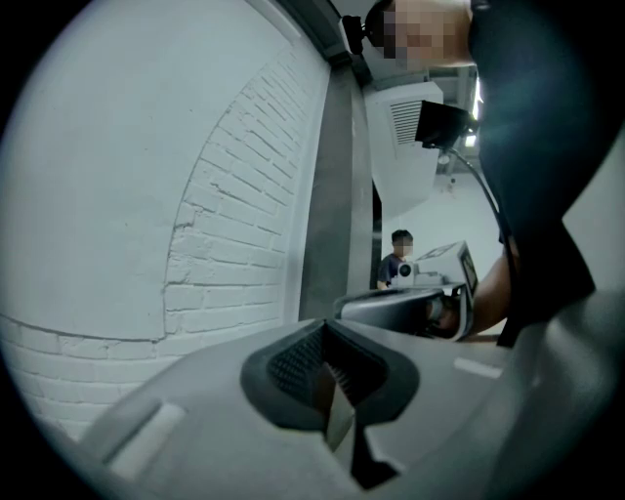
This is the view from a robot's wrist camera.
Relative to pixel (236, 165), how far back does pixel (289, 216) sit in cm?
20.8
Pixel (306, 241) and pixel (195, 243): which is further from the camera?
pixel (306, 241)
depth of pixel (397, 134)
Measure in cm.
132.9
Find the depth of pixel (381, 187). Measure in cm.
262.1
